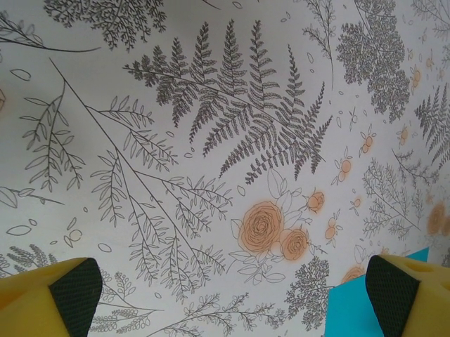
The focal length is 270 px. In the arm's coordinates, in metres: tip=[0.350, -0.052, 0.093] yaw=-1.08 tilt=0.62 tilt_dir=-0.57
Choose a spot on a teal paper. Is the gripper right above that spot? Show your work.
Teal paper: pixel (350, 315)
Going straight down, the gripper lands at: (159, 210)
Gap right in the image ~ 0.195 m
Gap up in the image ~ -0.152 m
Image right, in the arm's axes = (cos(yaw), sin(yaw)) = (cos(-1.08), sin(-1.08)) = (0.471, -0.882)
Image up, in the arm's axes = (-sin(yaw), cos(yaw)) = (0.882, 0.471)
Move = gap right * image right + gap up * image up = 0.195 * (0.471, -0.882) + (-0.152) * (0.882, 0.471) = (-0.042, -0.244) m
Goal = tip + move = (0.350, -0.052) + (-0.042, -0.244) = (0.308, -0.296) m
Length of the move = sqrt((-0.042)**2 + (-0.244)**2) = 0.248 m
Lined up (within 0.02 m)? 0.248 >= 0.02, so no
